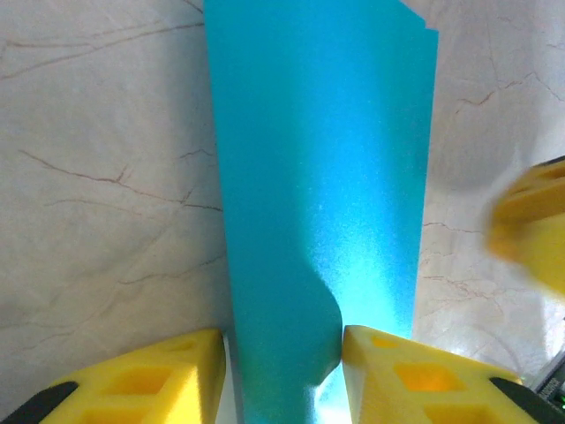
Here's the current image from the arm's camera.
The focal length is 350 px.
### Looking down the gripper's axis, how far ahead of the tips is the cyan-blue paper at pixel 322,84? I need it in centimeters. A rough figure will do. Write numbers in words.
two centimetres

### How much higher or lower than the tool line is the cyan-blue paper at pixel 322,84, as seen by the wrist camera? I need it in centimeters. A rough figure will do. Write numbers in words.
up six centimetres

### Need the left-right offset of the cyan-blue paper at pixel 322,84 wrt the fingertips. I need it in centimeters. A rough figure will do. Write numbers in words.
right one centimetre

